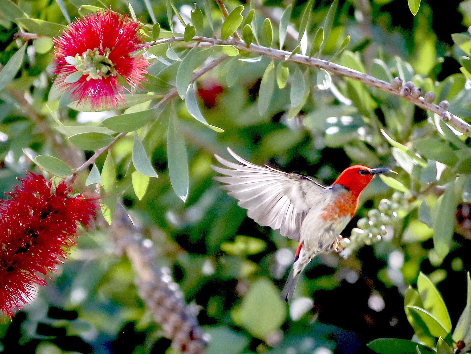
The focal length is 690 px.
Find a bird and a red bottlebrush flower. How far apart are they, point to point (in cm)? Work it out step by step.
Bird: at (296, 205), depth ≈ 48.3 cm
Red bottlebrush flower: at (99, 58), depth ≈ 39.0 cm
Offset across the image ≈ 14.9 cm
Depth offset = 48.3 - 39.0 = 9.3 cm
Distance = √(offset across the image² + depth offset²) = √(14.9² + 9.3²) = 17.6 cm
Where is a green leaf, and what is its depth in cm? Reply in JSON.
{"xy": [177, 157], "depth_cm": 40.9}
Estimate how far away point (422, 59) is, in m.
0.61
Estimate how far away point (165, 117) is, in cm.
42.1
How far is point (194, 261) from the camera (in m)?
0.63
